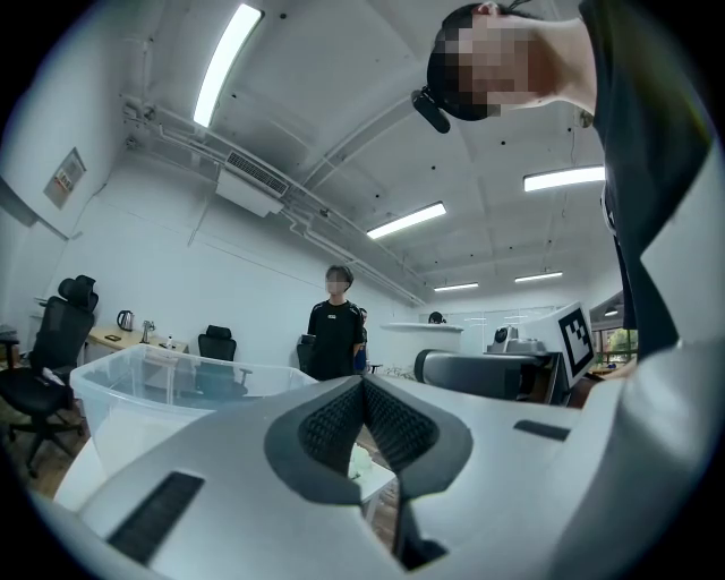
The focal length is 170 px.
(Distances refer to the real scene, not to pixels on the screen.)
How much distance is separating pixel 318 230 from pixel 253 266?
4.295 feet

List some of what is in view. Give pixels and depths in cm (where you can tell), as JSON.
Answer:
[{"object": "clear plastic bin", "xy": [147, 384]}, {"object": "person", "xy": [337, 330], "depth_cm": 134.7}]

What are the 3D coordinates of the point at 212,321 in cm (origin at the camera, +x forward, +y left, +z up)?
(184.0, 201.9, -42.3)

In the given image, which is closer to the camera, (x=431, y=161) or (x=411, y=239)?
(x=431, y=161)

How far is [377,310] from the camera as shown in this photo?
14.598 ft

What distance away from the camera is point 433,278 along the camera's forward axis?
5591mm

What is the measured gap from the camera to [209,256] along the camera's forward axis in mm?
1868

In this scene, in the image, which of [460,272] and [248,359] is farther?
[460,272]

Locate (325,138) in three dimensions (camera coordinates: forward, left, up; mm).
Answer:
(1624, 444, 1807)

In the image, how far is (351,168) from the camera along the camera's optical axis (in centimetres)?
226.1

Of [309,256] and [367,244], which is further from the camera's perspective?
[367,244]

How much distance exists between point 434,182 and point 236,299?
3.51 m

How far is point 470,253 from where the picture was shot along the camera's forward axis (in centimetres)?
416.2

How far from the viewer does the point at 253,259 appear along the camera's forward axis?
2370 millimetres

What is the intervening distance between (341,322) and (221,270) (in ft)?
6.55

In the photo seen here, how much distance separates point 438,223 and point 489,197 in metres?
1.13

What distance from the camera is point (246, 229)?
7.548 feet

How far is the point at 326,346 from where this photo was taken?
1.34 m
